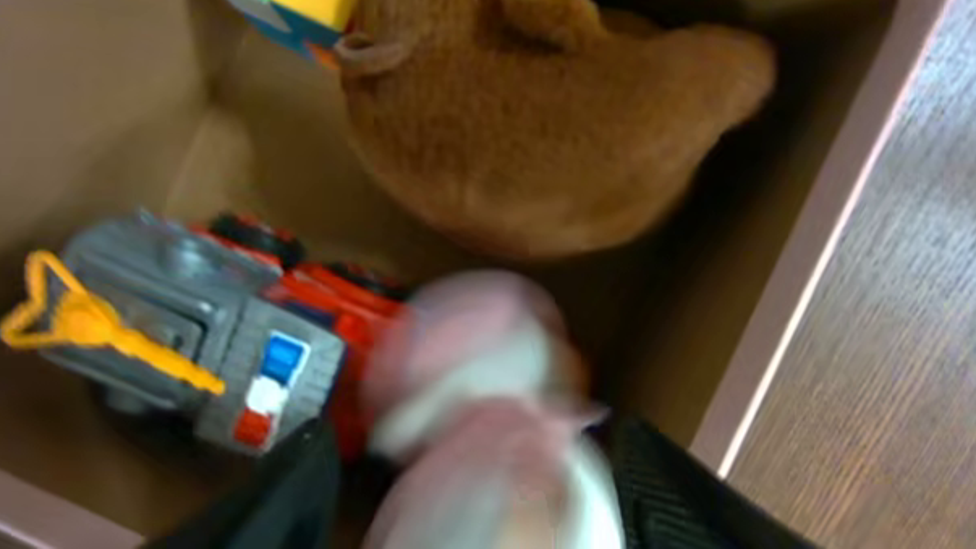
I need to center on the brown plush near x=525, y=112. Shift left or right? Confirmed: right.
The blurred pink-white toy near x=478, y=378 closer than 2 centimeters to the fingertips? no
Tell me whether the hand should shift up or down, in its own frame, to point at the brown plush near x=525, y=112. Move up.
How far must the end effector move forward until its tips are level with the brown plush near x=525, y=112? Close to 6.9 centimeters.
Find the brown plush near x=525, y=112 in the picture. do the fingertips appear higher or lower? The fingertips are lower in the picture.
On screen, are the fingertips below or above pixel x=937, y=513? The fingertips appear above pixel x=937, y=513 in the camera image.
